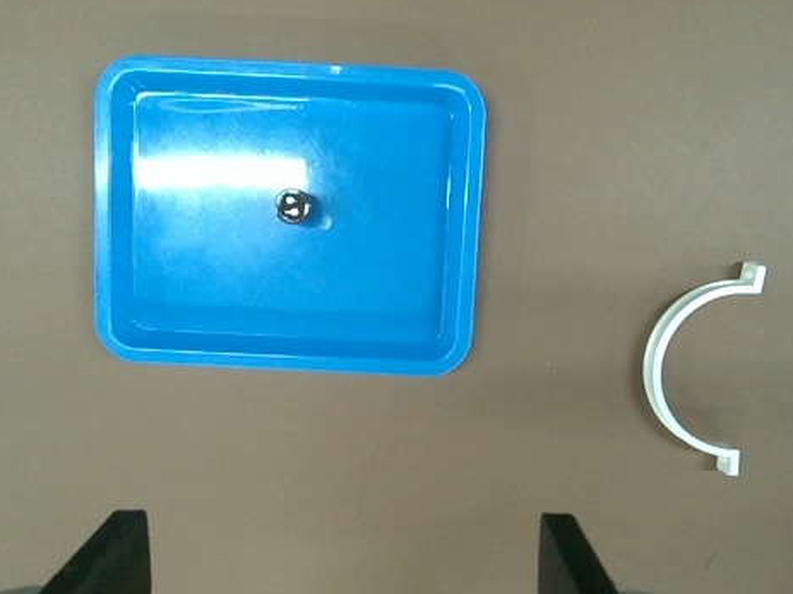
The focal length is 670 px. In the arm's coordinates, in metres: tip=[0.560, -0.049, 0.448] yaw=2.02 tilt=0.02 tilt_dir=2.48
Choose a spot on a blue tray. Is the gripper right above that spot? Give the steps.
Blue tray: at (292, 353)
Where the gripper would land: (368, 328)
Gap right in the image ≈ -0.068 m
Gap up in the image ≈ -0.019 m
Image right, in the arm's axes = (cos(yaw), sin(yaw)) = (cos(2.02), sin(2.02)) = (-0.434, 0.901)
Image up, in the arm's axes = (-sin(yaw), cos(yaw)) = (-0.901, -0.434)
Move = gap right × image right + gap up × image up = -0.068 × (-0.434, 0.901) + (-0.019) × (-0.901, -0.434) = (0.047, -0.053) m
New position = tip + move = (0.560, -0.049) + (0.047, -0.053) = (0.607, -0.102) m
Length of the move = √(0.047² + (-0.053)²) = 0.071 m
Lined up (within 0.02 m)? 0.071 ≥ 0.02, so no
